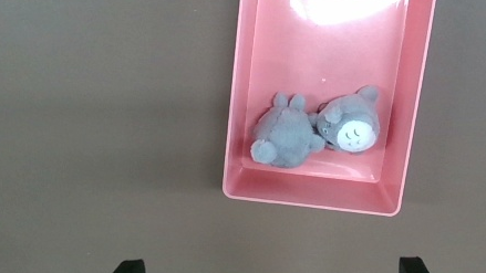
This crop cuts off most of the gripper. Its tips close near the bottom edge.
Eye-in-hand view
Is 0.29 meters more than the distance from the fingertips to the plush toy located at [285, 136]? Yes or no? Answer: No
